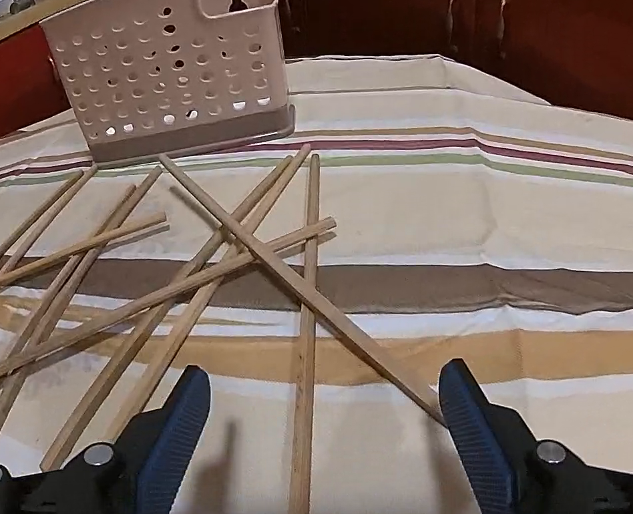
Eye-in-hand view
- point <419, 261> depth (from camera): 20.0 cm
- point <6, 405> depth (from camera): 15.9 cm
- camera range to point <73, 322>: 19.7 cm
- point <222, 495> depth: 12.8 cm
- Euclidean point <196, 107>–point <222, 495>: 26.5 cm
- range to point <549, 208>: 22.0 cm
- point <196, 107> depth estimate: 29.1 cm
